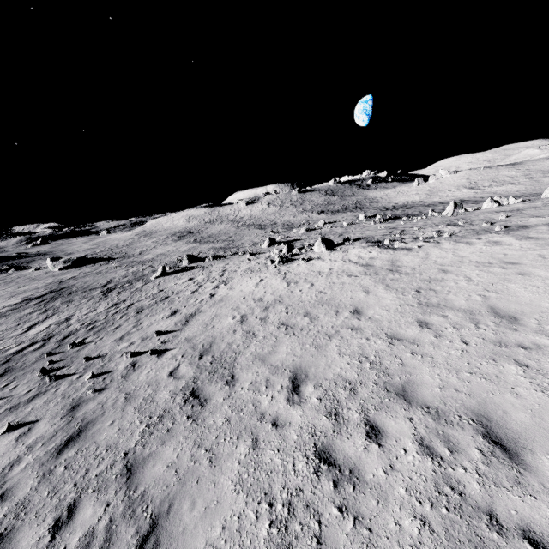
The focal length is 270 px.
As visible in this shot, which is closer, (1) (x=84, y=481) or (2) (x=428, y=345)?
(1) (x=84, y=481)

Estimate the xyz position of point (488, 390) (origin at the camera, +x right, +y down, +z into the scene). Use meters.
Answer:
(4.21, 2.29, 5.40)

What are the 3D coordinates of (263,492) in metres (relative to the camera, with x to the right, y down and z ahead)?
(-0.18, 3.68, 4.63)

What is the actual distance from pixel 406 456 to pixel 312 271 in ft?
40.6

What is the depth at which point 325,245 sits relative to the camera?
22.1 metres

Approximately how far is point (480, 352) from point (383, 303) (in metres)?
3.78

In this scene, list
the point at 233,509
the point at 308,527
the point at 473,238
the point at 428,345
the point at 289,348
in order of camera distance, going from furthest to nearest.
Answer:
the point at 473,238 > the point at 289,348 > the point at 428,345 > the point at 233,509 > the point at 308,527

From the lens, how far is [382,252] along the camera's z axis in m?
16.4

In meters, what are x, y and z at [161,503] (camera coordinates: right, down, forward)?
(-1.99, 4.04, 4.85)

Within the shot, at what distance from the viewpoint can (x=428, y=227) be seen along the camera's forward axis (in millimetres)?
19891

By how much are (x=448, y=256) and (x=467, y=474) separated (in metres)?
10.5

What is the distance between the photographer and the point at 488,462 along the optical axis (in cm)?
422

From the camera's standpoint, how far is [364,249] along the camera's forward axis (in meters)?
18.6

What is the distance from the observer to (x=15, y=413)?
28.8 ft

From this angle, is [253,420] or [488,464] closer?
[488,464]

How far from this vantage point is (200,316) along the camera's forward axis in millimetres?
13719

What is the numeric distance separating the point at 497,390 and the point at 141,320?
15734mm

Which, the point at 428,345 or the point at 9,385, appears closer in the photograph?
the point at 428,345

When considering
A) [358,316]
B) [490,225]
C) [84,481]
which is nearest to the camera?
[84,481]

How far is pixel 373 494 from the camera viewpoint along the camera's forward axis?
165 inches

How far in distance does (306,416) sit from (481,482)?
119 inches

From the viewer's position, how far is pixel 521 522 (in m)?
3.48

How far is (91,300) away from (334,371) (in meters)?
24.7
